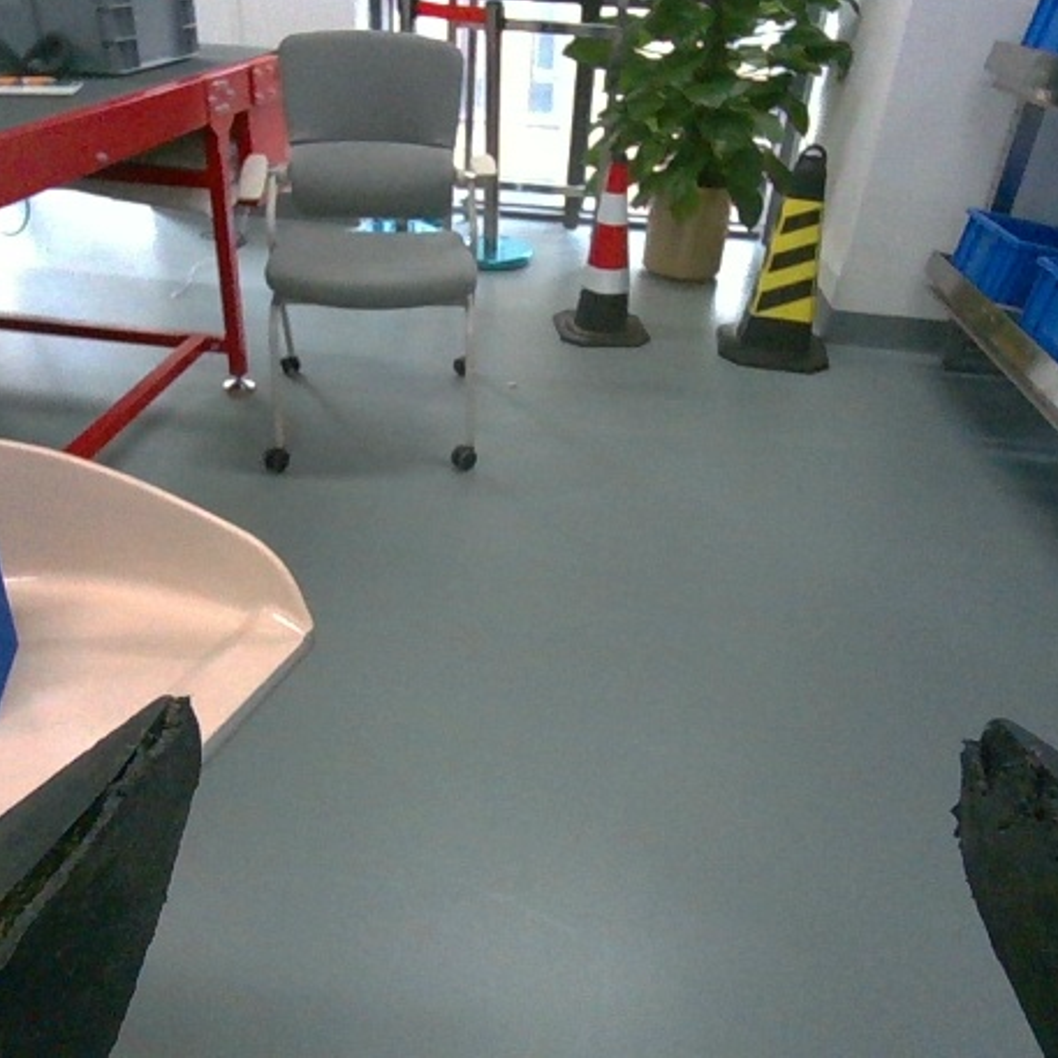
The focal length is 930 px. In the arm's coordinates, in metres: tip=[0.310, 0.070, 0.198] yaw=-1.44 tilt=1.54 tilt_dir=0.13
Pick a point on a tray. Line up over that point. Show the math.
Tray: pixel (84, 616)
Spot straight below the gripper: below the picture
Gap right in the picture ≈ -0.150 m
Gap up in the picture ≈ 0.174 m
Picture right, in the arm's axes = (cos(yaw), sin(yaw)) = (cos(-1.44), sin(-1.44)) = (0.130, -0.991)
Picture up, in the arm's axes = (-sin(yaw), cos(yaw)) = (0.991, 0.130)
Move = gap right × picture right + gap up × picture up = -0.150 × (0.130, -0.991) + 0.174 × (0.991, 0.130) = (0.153, 0.171) m
New position = tip + move = (0.310, 0.070) + (0.153, 0.171) = (0.463, 0.241) m
Length of the move = √(0.153² + 0.171²) = 0.229 m
Lined up before the move (within 0.02 m)? 0.229 ≥ 0.02, so no
